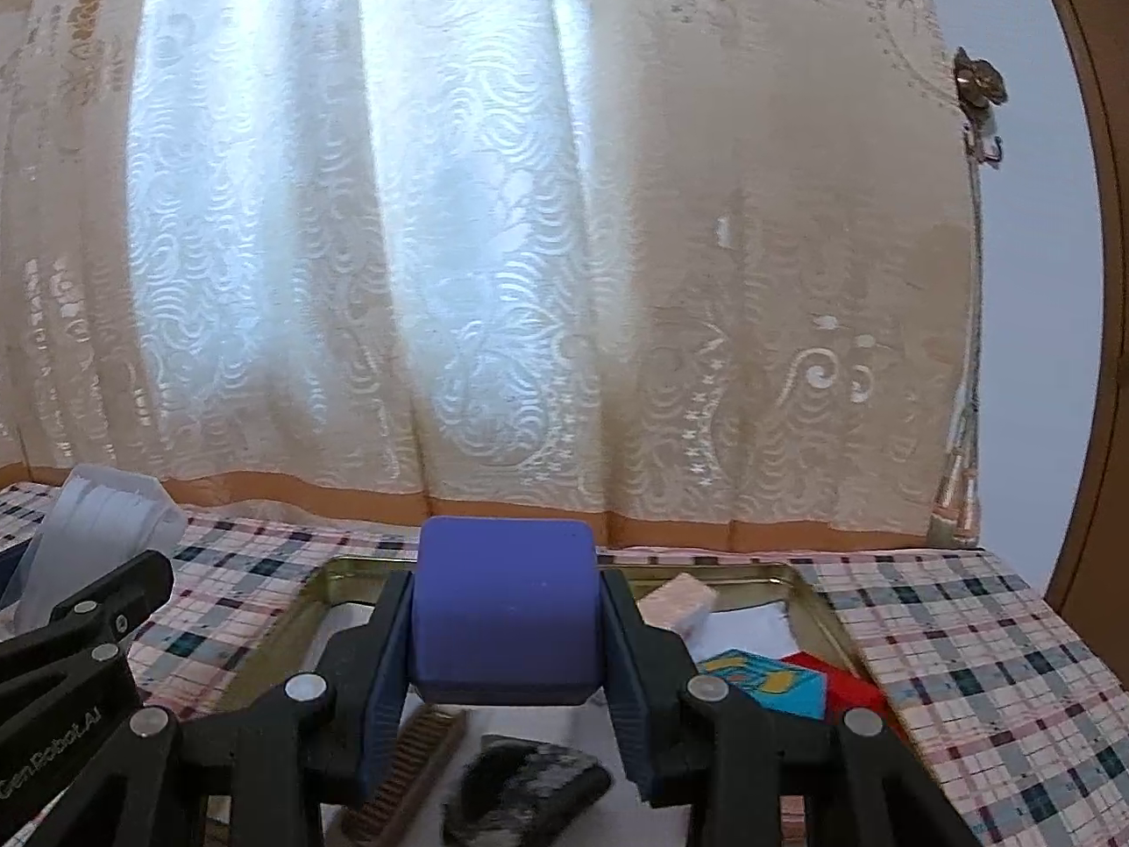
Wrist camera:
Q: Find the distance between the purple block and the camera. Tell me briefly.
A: The purple block sits 10.4 cm from the camera.
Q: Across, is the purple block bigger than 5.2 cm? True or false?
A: false
